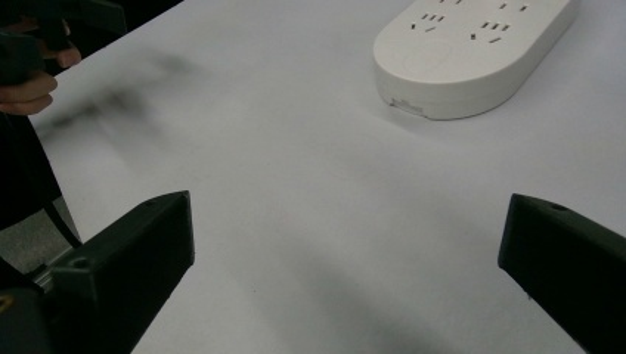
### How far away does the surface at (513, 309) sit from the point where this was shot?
About 5.3 inches.

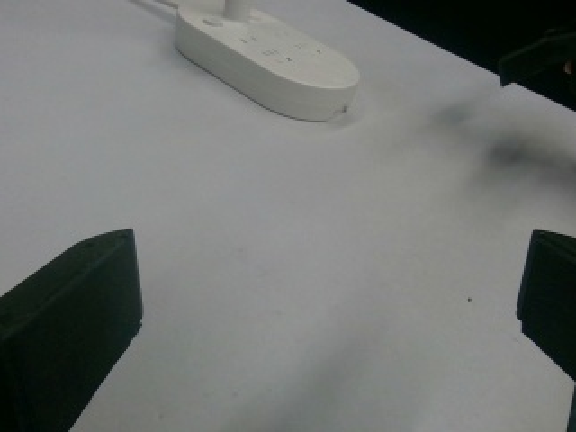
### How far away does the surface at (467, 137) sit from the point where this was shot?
About 14.4 inches.

